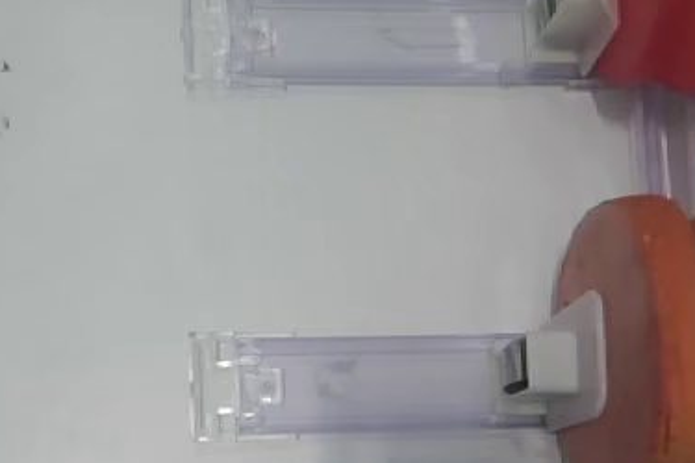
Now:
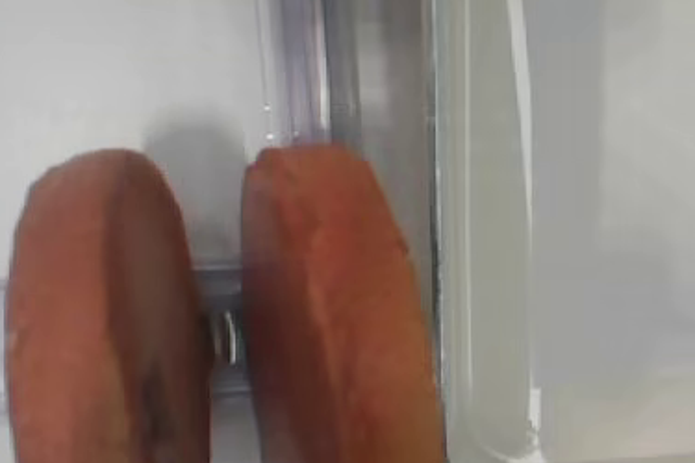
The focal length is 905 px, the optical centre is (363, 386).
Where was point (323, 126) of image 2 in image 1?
hidden
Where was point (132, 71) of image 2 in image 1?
[557, 211]
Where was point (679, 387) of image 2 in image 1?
out of view
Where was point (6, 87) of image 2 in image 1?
[482, 217]
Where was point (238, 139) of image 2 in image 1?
hidden
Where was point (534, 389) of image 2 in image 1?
out of view
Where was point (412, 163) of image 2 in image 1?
out of view
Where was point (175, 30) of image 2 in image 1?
[584, 189]
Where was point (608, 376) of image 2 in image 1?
out of view
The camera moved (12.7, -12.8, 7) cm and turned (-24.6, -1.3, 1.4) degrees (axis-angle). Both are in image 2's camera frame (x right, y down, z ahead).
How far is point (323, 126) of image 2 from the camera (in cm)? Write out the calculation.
Same point in image 1: hidden, so can't triangulate
Depth by eye ≈ 21.1 cm
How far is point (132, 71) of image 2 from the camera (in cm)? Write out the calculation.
Same point in image 1: (557, 211)
Lens distortion: small
With the camera's turn undone = (557, 211) rotated by (24.6, 1.3, -1.4) degrees = (611, -270)
Disparity in x = 611 − 132 = 479 px
Pixels from centre = 611 − 363 = 248 px
Depth = (focal length × move right − pixels from centre × move ahead) / disparity = (905 × 12.7 − 248 × 7) / 479 = (11493.5 − 1736) / 479 = 9757.5 / 479 = 20.4 cm
